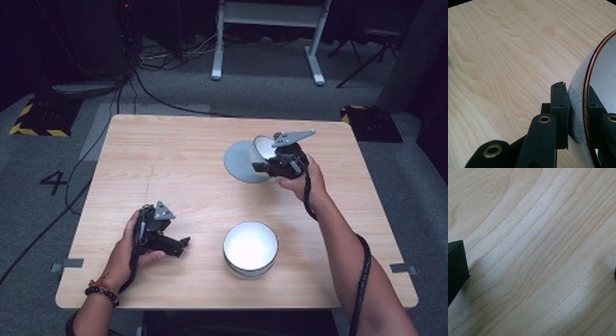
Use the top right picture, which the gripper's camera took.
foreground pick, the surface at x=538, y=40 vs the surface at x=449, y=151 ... The surface at x=449, y=151.
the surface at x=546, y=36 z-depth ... 30.8 centimetres.
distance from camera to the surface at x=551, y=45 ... 29.2 centimetres.
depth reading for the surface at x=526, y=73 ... 26.2 centimetres.
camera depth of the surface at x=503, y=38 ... 32.4 centimetres.
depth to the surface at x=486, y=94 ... 24.9 centimetres.
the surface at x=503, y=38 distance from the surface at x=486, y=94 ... 13.4 centimetres.
